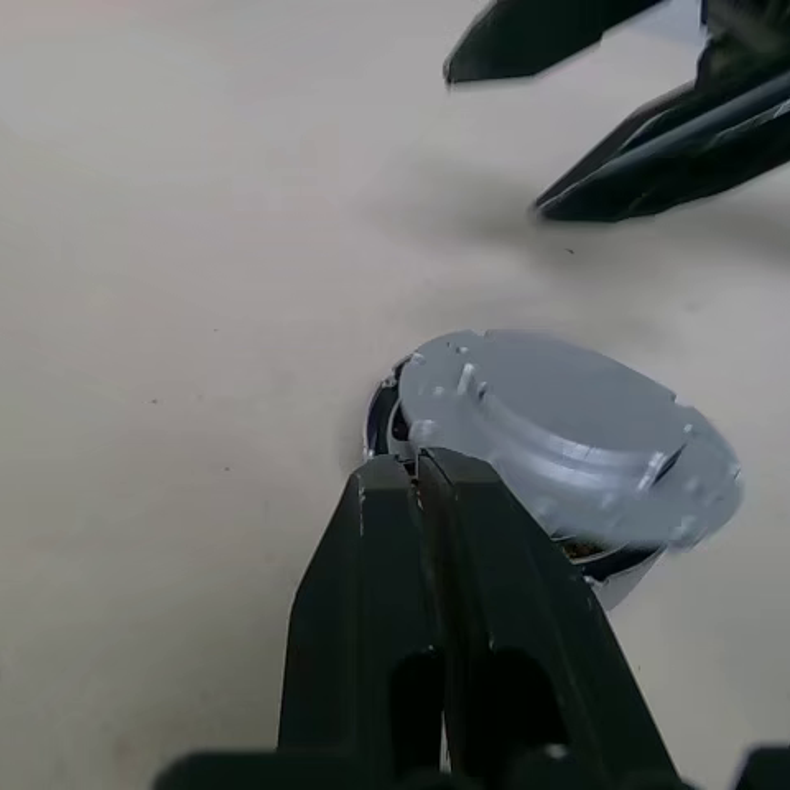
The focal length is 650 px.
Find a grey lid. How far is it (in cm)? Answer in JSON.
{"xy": [563, 433], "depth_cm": 13.1}
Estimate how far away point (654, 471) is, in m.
0.131
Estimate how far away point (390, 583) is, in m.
0.065
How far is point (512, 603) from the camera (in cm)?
6.3
